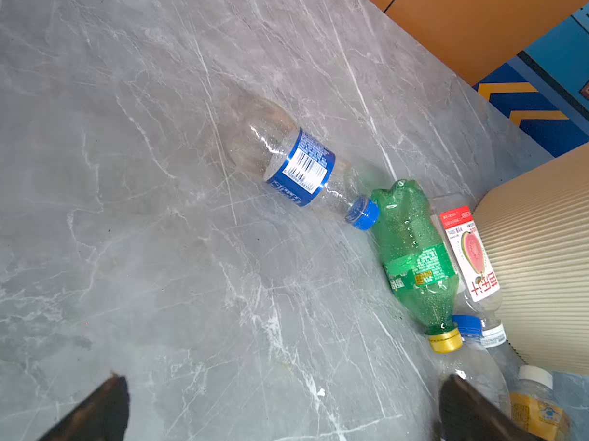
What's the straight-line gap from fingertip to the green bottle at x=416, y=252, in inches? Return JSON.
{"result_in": 9.8}
